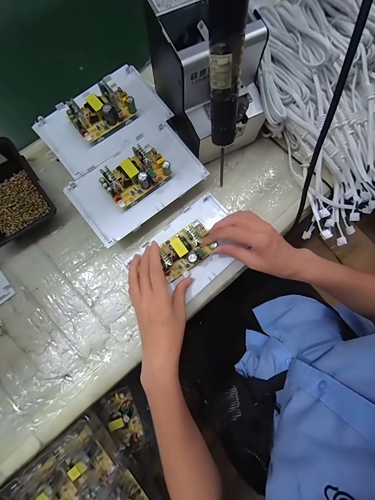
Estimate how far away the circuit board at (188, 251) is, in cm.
33.6
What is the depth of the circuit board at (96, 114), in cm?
33.6
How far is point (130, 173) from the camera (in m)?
0.300
